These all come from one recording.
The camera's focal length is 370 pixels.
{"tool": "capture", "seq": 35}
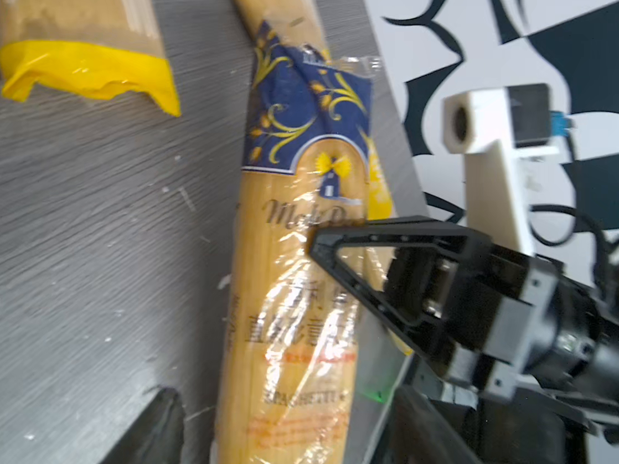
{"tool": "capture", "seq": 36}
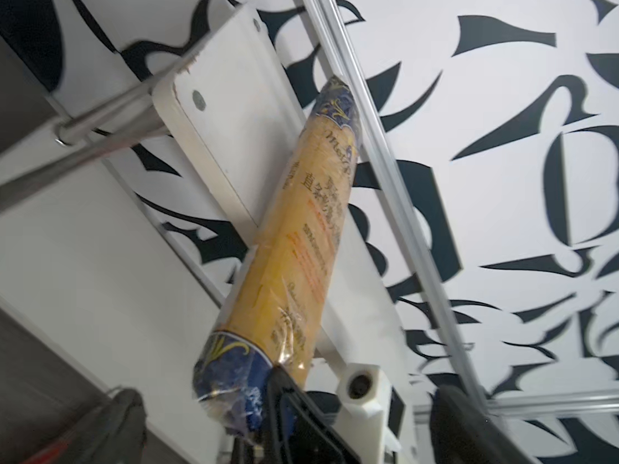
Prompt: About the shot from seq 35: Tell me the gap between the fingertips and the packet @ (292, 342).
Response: My estimate: 10.4 cm.

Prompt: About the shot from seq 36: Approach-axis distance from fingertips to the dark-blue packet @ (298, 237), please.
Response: 14.0 cm more.

